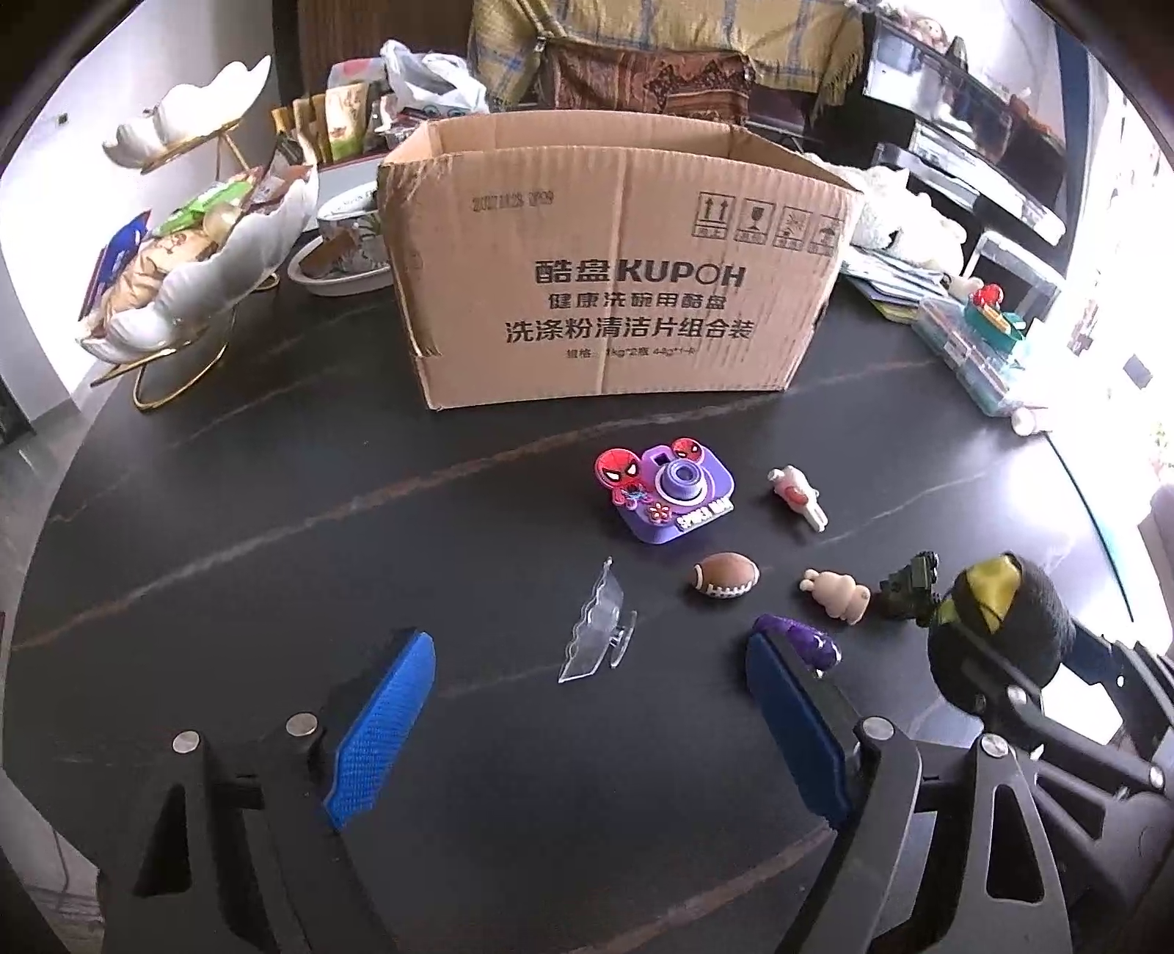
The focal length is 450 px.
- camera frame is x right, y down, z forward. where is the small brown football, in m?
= (0.059, 0.028, 0.189)
